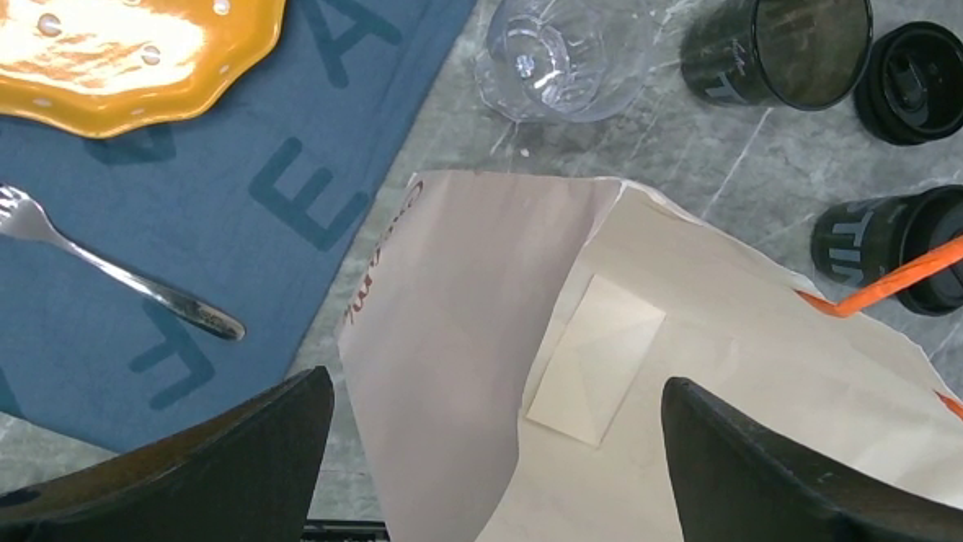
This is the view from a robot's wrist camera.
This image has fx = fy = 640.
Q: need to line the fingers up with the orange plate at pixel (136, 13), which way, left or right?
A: left
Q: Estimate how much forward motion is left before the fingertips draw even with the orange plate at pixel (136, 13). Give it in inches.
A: around 9.2 in
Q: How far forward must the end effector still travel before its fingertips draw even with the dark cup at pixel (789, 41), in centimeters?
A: around 33.1 cm
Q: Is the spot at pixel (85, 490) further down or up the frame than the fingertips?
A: down
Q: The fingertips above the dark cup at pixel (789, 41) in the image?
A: no
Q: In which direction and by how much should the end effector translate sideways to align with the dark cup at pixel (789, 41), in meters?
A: 0.182 m to the right
